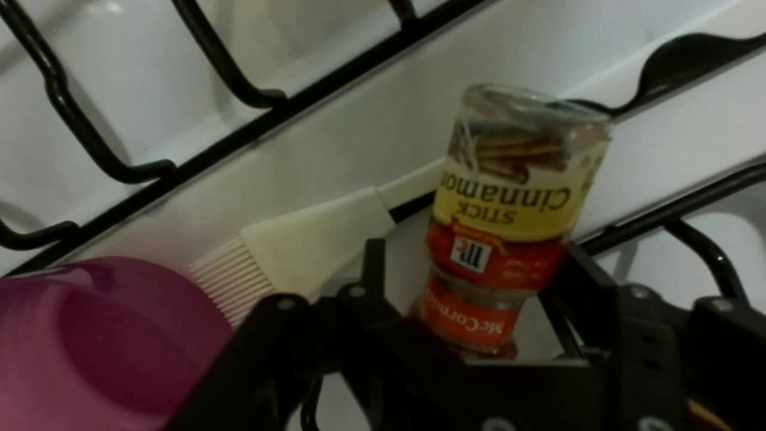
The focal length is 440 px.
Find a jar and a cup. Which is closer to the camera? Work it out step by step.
Jar: at (508, 215), depth ≈ 13.9 cm
Cup: at (120, 341), depth ≈ 22.0 cm
Depths: 13.9 < 22.0
Closer: jar
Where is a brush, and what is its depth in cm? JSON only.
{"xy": [318, 234], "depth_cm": 19.5}
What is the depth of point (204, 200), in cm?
20.2
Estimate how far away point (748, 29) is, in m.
0.16
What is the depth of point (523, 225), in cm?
14.0
